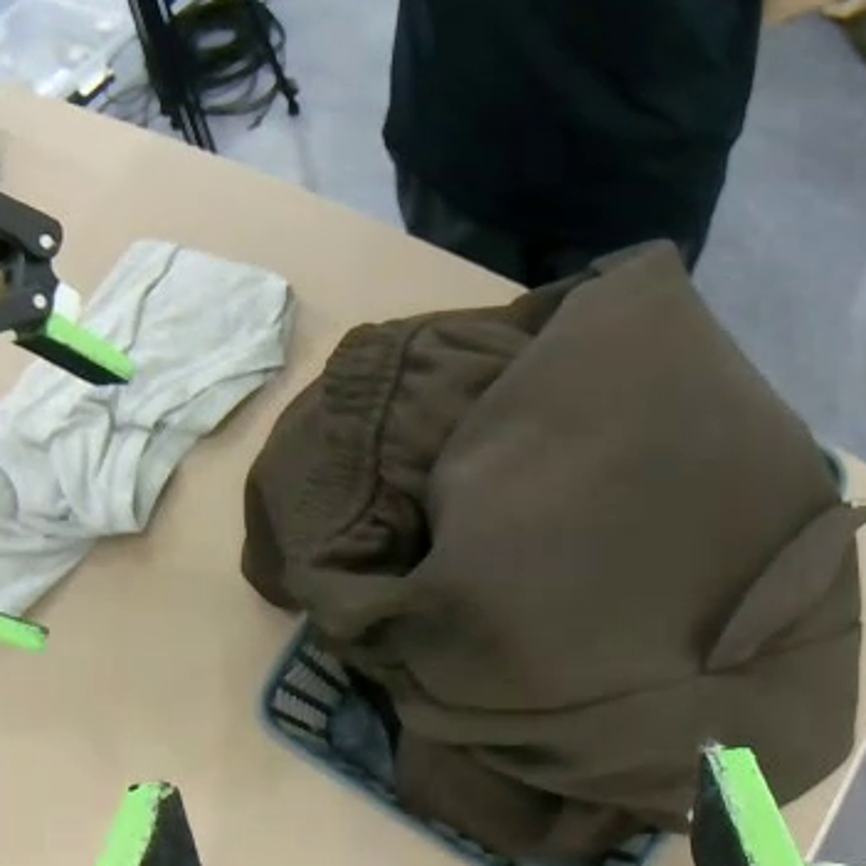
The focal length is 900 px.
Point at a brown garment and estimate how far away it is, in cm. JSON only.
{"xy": [546, 511], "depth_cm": 35.5}
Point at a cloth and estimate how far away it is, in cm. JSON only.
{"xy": [70, 462], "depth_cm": 61.4}
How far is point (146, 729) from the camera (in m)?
0.581
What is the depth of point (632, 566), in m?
0.367
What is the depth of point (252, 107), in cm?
191.3
